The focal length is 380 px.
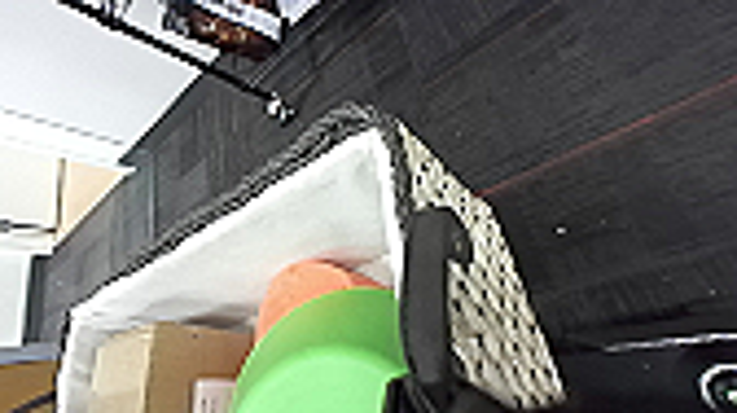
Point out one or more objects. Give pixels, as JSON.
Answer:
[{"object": "basket", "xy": [471, 296]}]

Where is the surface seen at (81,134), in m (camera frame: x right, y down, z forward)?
(-1.273, -0.350, 1.751)

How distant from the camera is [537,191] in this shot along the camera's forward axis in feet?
2.549

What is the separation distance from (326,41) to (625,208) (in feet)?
3.257

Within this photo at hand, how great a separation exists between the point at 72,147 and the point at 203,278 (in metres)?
1.953

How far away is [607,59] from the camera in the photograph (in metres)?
0.736

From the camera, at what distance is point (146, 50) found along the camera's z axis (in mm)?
1452

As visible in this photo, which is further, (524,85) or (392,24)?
(392,24)

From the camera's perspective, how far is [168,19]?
907 mm

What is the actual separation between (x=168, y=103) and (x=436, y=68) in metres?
1.284

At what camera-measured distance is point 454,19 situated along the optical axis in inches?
38.22

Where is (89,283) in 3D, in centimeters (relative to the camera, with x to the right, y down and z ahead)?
(-157.9, 43.2, 224.4)

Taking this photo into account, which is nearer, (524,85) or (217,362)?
(217,362)

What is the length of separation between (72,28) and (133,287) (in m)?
1.437

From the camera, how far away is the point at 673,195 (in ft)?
2.095

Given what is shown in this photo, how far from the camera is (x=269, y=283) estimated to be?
370mm

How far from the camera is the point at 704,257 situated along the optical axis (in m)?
0.601
